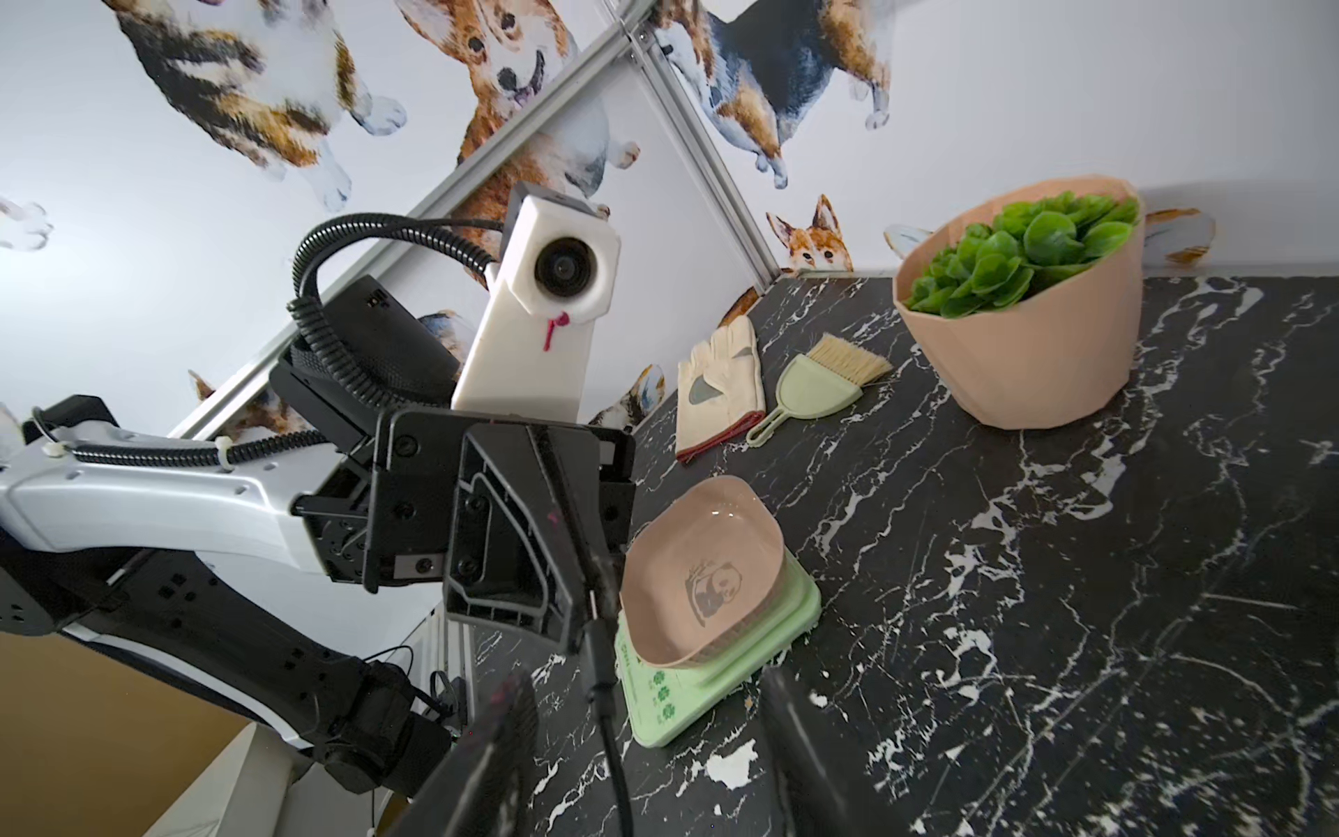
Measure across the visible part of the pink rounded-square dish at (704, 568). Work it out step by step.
Physical size ≈ 14.6 cm
Opposite edges: (630, 638), (769, 512)
Size in pixels = √((769 − 630)² + (638 − 512)²) = 188 px
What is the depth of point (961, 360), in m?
0.328
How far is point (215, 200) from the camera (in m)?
0.566
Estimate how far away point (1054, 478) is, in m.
0.321
